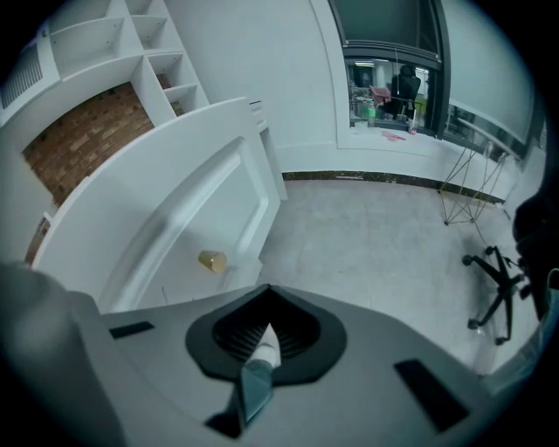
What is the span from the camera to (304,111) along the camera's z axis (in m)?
0.741

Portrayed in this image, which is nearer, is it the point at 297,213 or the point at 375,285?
the point at 375,285

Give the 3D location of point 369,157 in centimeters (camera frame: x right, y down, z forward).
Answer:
(71.2, -49.8, 81.8)

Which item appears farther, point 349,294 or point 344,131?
point 344,131

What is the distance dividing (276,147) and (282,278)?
3.220 feet

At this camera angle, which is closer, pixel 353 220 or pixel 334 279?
pixel 334 279

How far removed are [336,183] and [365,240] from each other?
549 millimetres

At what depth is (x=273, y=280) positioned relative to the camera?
2.326 ft

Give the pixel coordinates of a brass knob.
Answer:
(210, 261)

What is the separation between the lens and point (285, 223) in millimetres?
928

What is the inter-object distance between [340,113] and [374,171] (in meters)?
0.515

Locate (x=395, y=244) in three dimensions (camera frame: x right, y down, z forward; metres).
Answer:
(0.710, 0.124, 0.625)

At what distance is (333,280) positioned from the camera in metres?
0.628

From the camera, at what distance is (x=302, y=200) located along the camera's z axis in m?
1.014

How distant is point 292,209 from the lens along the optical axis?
38.82 inches

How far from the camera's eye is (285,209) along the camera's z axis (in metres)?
1.001

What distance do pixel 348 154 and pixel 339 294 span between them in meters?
0.960

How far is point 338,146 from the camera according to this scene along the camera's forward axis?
2.800ft
